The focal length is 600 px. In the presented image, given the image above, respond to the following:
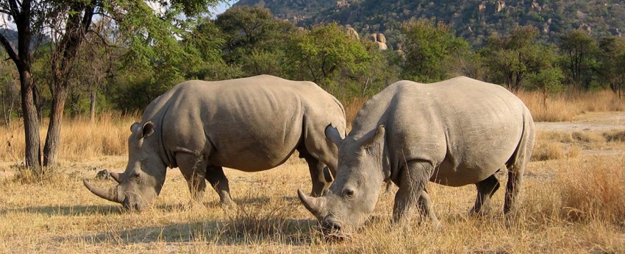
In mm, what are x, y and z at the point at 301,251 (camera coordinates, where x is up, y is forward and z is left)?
(-1018, 4949, 93)

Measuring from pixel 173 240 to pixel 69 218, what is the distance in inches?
72.8

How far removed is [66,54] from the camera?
34.1ft

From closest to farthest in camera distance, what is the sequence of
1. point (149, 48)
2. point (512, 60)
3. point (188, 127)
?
point (188, 127) < point (149, 48) < point (512, 60)

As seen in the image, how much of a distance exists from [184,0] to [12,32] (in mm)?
3030

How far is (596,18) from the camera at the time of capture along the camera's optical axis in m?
68.2

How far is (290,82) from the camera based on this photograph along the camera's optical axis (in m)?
7.69

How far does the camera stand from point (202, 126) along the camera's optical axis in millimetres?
7254

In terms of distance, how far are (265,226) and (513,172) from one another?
2.53m

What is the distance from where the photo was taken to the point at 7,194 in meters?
8.87

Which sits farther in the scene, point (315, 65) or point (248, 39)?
point (248, 39)

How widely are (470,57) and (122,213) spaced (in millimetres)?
29275

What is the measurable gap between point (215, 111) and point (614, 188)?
4.37m

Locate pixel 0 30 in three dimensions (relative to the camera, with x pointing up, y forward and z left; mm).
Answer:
(1702, 10672, 5516)

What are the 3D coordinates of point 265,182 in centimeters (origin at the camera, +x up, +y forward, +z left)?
(-91, 982, 76)

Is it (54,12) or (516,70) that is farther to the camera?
(516,70)

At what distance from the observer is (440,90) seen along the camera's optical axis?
5621mm

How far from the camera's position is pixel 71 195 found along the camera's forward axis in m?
8.87

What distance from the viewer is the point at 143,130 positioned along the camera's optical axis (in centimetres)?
731

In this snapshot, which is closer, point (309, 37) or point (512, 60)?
point (309, 37)

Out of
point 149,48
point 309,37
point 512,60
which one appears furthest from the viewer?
point 512,60

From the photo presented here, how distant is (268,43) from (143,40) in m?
33.0

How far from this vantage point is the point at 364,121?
214 inches
